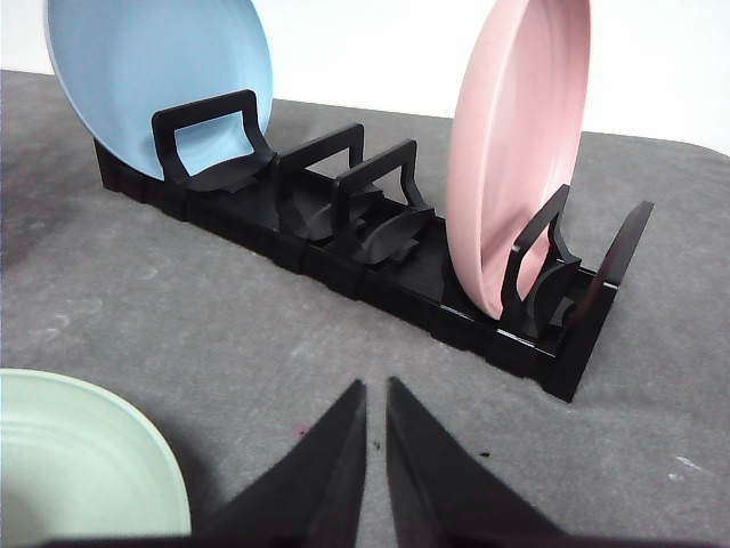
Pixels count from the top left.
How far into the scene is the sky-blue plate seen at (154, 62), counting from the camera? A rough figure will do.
approx. 41 cm
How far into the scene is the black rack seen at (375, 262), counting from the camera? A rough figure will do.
approx. 35 cm
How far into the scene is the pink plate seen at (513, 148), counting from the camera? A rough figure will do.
approx. 34 cm
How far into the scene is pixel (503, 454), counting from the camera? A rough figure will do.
approx. 25 cm
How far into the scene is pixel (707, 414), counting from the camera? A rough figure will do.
approx. 28 cm
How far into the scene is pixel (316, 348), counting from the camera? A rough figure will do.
approx. 30 cm
